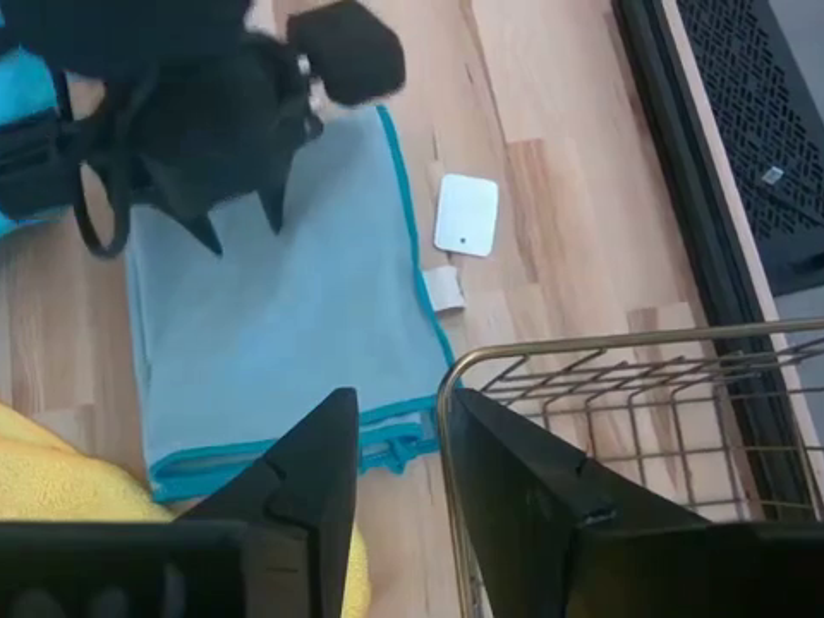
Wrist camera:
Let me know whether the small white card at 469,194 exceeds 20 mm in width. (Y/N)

Y

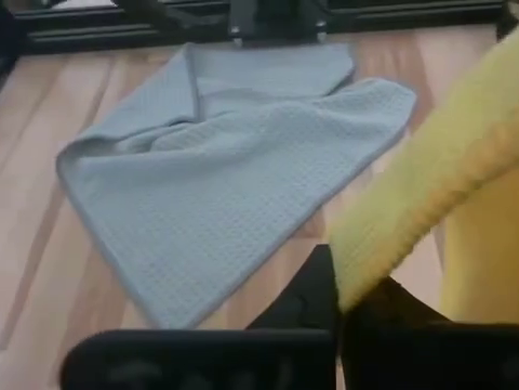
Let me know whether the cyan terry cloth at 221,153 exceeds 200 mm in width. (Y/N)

Y

